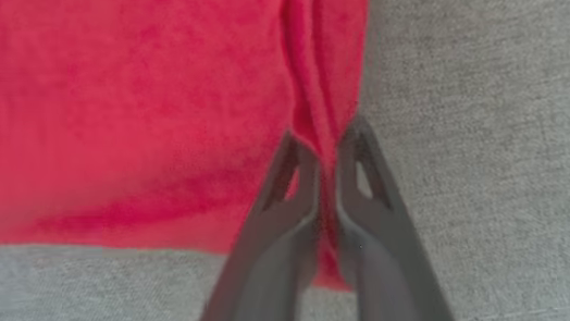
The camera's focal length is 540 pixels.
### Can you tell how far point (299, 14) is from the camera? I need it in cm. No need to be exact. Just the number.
11

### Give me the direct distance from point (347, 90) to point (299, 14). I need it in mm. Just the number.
20

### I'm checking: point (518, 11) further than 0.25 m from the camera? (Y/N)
N

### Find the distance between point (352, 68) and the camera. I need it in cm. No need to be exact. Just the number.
12

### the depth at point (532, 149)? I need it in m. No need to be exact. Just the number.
0.11

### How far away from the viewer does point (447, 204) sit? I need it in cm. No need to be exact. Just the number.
12

